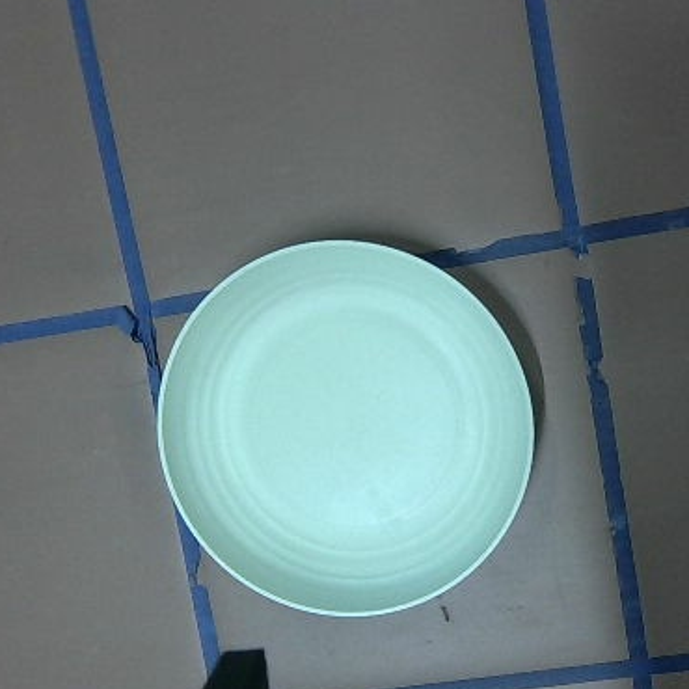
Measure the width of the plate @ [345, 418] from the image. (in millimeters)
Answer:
~199 mm
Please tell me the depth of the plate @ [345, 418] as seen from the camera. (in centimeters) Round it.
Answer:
~47 cm
